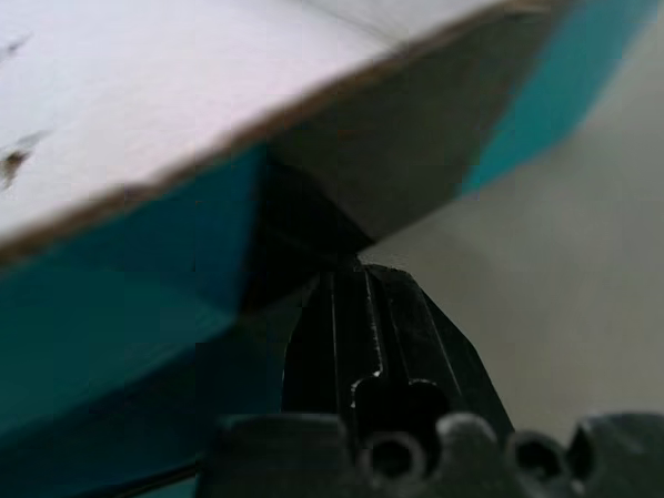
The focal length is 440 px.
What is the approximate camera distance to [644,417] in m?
0.06

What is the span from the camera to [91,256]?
0.05m

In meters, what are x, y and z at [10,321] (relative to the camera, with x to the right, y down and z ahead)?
(-0.054, 0.012, 0.073)

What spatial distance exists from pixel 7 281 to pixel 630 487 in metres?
0.07

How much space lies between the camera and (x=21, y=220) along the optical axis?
64 millimetres

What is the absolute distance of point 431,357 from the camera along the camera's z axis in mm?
65

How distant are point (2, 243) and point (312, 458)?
0.147 feet

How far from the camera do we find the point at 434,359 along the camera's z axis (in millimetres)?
65

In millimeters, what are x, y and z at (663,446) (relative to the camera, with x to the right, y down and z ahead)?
(41, 24, 53)

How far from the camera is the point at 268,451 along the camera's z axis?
5.3 centimetres

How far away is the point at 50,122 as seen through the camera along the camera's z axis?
0.266 feet

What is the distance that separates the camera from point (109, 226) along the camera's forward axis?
52 mm

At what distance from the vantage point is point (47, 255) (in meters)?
0.05

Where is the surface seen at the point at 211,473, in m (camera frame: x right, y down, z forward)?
(-0.014, 0.026, 0.051)

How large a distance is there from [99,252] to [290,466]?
35 mm

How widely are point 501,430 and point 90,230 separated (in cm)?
5.7
